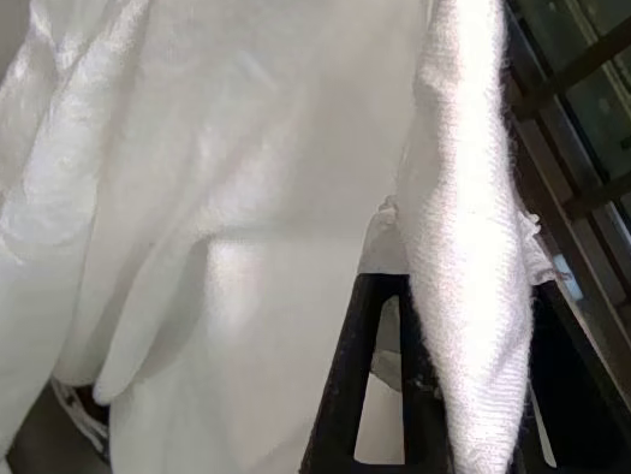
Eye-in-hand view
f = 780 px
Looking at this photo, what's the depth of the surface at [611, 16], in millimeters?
The camera is 767 mm from the surface at [611, 16].
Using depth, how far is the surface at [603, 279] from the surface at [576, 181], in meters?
Close to 0.113 m.
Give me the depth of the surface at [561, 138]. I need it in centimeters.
Around 85.0 cm.
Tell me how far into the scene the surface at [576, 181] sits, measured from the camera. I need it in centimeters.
Close to 83.7 cm.
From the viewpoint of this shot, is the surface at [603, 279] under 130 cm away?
yes
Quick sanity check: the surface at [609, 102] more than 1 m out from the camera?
no
